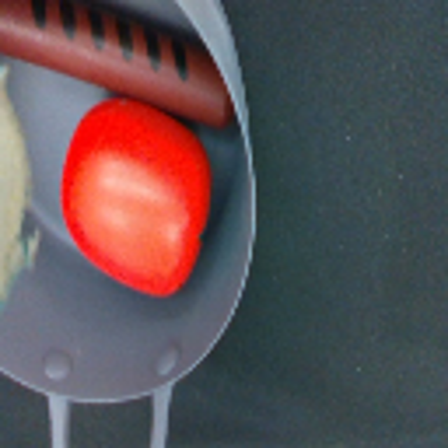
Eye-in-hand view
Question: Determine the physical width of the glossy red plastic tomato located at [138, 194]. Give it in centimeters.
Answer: Approx. 5.5 centimeters

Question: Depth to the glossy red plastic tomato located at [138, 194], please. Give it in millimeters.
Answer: Approx. 161 millimeters

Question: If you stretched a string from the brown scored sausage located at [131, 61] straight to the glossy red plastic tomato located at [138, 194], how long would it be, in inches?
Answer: Approx. 1.6 inches

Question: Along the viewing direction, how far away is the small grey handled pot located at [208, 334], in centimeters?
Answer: Approx. 16.8 centimeters

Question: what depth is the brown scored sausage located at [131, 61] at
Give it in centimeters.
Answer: Approx. 16.9 centimeters

